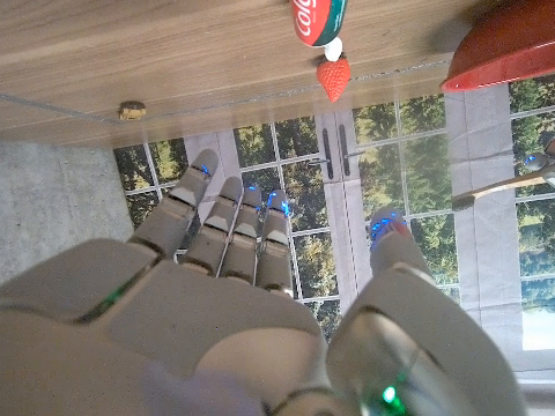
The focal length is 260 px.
Input: the depth at the spot at x=456, y=176?
Output: That's 0.677 metres.
Input: I'm checking: the spot at x=362, y=61 further than 0.2 metres from the camera? Return a boolean.
Output: True
Input: What is the depth value of the spot at x=27, y=165?
Output: Roughly 0.543 metres.
Input: Which one is more in the foreground, the spot at x=148, y=171 or the spot at x=466, y=99?
Output: Pretty sure it's the spot at x=466, y=99.
Input: Between the spot at x=273, y=168 and the spot at x=32, y=164, how far is it?
Output: About 0.540 metres.
Input: the depth at the spot at x=32, y=164?
Output: Roughly 0.554 metres.
Input: Estimate the camera's range to the spot at x=273, y=168.
Output: I'd say 0.735 metres.
Input: Estimate how far the spot at x=27, y=165 lies from the spot at x=362, y=61 in the physical scene.
Output: Just about 0.672 metres.
